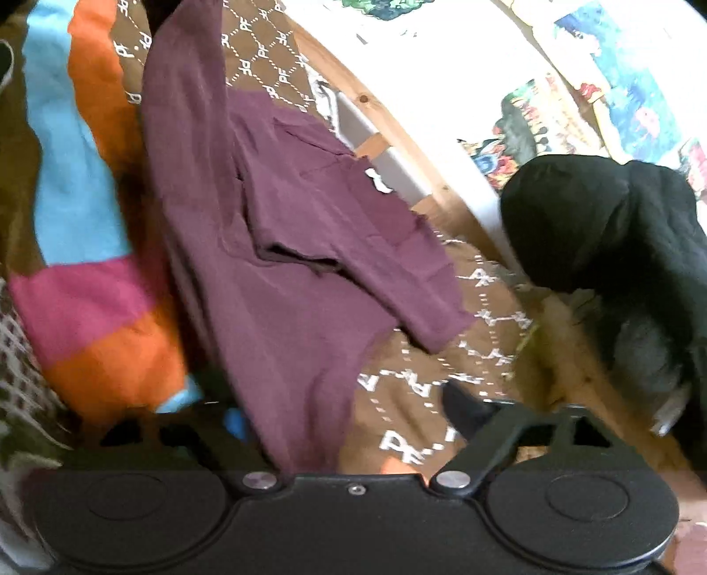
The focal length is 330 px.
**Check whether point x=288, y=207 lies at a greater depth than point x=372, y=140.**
no

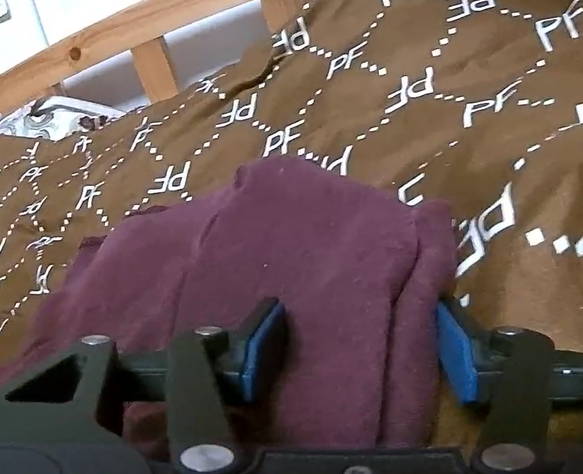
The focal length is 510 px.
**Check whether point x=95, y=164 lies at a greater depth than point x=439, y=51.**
yes

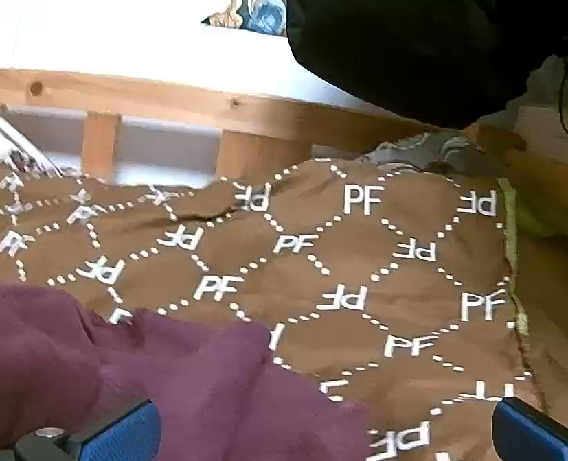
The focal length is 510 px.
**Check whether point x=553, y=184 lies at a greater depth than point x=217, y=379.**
yes

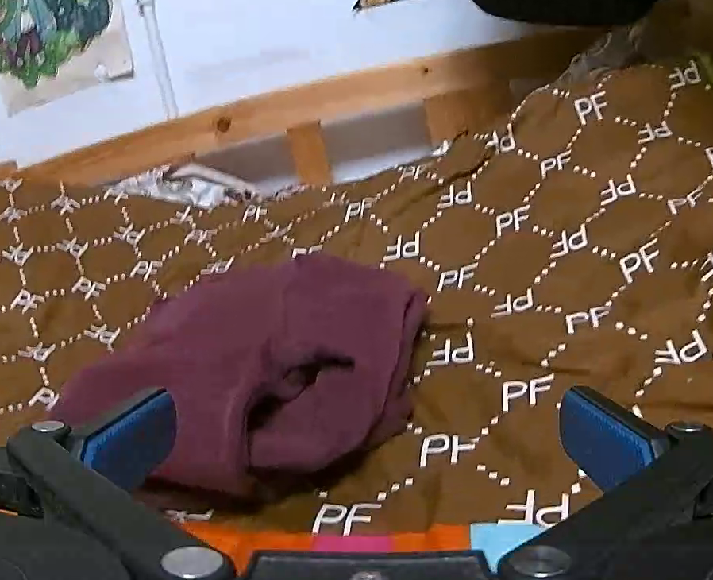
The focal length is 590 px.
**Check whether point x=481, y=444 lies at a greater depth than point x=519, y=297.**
no

